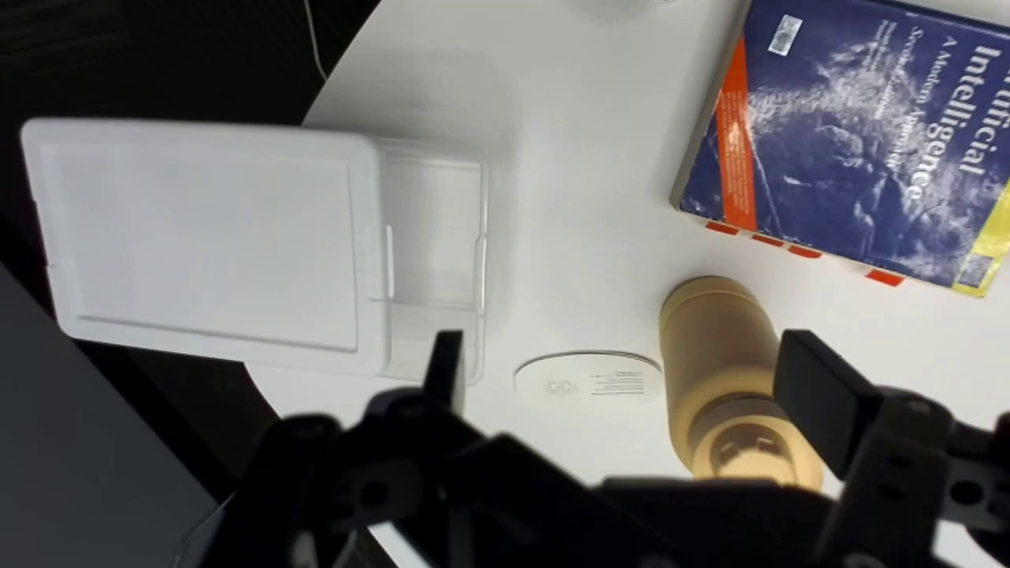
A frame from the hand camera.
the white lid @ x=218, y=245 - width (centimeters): 19.9
